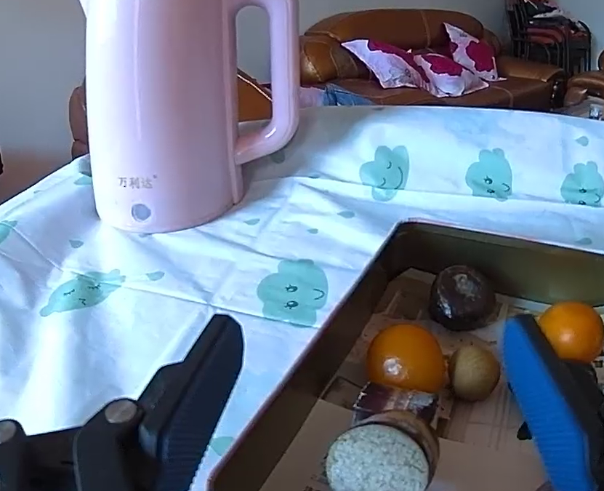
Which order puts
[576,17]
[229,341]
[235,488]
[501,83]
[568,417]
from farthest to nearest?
[576,17]
[501,83]
[235,488]
[229,341]
[568,417]

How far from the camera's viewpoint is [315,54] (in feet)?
7.389

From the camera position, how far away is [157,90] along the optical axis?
1.038 ft

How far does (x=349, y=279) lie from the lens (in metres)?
0.286

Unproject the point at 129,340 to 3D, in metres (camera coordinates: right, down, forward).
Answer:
(-0.103, 0.057, 0.246)

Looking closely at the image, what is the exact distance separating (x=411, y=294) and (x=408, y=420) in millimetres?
134

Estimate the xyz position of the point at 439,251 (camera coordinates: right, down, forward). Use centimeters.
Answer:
(8.4, 0.4, 26.3)

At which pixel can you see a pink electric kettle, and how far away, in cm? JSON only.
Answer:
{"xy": [165, 101], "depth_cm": 32.1}

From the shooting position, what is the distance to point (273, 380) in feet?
0.716

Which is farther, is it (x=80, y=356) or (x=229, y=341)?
(x=80, y=356)

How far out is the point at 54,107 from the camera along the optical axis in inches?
70.49

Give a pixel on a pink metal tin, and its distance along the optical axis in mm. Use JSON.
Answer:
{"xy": [518, 248], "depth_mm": 235}

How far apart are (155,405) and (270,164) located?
14.68 inches

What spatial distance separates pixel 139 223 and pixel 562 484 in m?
0.343

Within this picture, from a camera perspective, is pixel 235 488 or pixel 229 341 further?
pixel 235 488

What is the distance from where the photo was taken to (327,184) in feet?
1.313

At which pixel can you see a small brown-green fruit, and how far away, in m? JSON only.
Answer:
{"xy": [474, 371], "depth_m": 0.184}

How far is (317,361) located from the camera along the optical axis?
0.186 metres

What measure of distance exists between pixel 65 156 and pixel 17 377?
202.4cm

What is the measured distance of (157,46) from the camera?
302mm
